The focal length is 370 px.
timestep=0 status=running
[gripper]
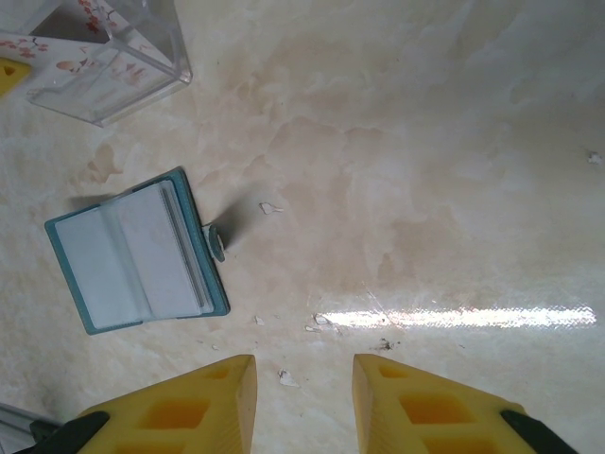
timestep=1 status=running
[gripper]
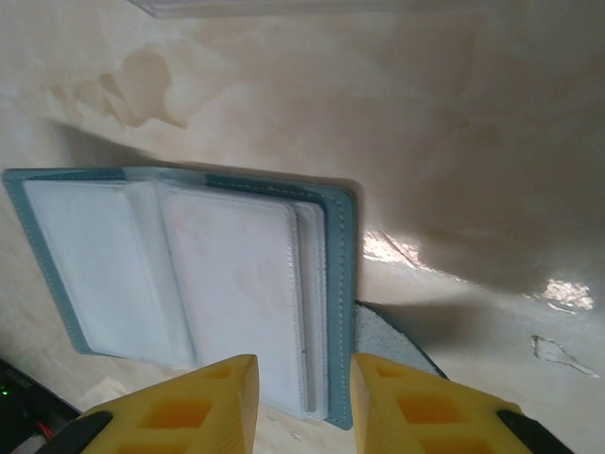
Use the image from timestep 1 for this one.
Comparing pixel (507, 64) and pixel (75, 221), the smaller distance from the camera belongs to pixel (507, 64).
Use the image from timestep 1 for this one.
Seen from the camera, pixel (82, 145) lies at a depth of 170 mm.
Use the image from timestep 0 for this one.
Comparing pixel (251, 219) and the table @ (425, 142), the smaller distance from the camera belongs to the table @ (425, 142).
